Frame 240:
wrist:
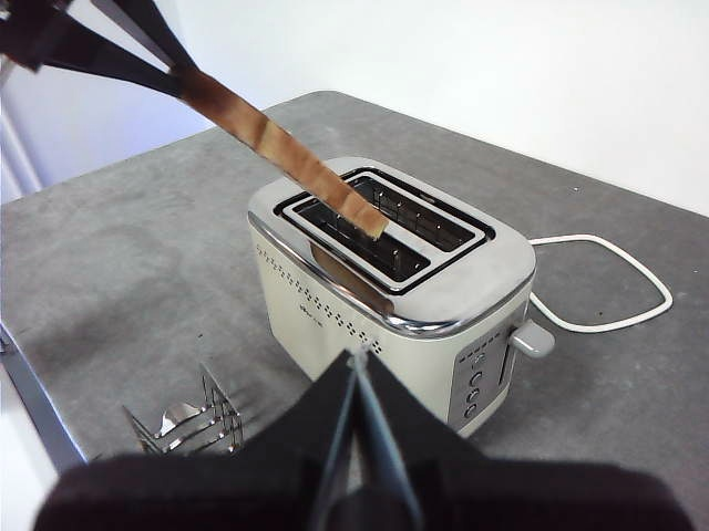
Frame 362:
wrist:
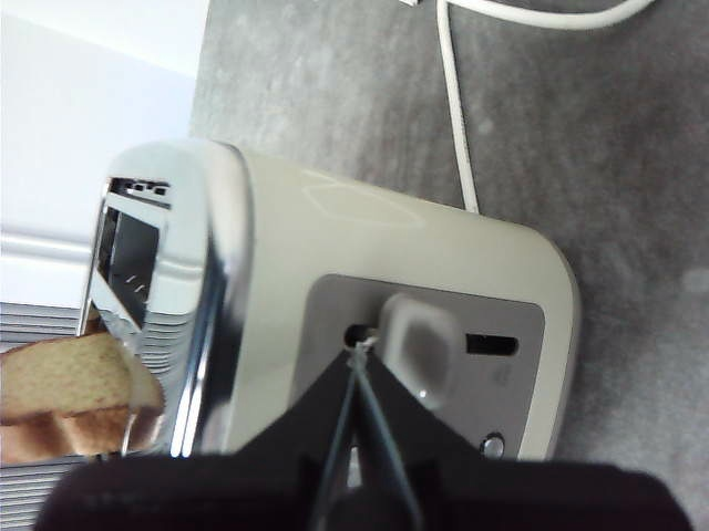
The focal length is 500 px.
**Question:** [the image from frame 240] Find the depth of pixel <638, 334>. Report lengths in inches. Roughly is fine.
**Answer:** It's roughly 22 inches from the lens.

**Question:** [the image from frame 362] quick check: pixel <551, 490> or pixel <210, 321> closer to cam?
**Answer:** pixel <551, 490>

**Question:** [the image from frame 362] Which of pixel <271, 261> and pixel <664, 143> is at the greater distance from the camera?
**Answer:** The more distant is pixel <664, 143>.

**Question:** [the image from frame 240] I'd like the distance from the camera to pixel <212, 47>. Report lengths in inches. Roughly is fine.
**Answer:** Roughly 57 inches from the viewpoint.

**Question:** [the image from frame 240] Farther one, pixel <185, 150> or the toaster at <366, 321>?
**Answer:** Pixel <185, 150> lies farther out.

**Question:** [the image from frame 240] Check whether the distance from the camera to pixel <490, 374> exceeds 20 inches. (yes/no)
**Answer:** No

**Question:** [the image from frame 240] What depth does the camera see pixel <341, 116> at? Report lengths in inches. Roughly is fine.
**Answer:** I'd estimate 40 inches.

